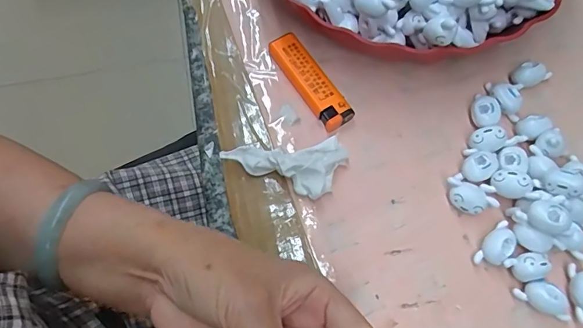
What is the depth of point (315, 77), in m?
0.314
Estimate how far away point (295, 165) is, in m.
0.282
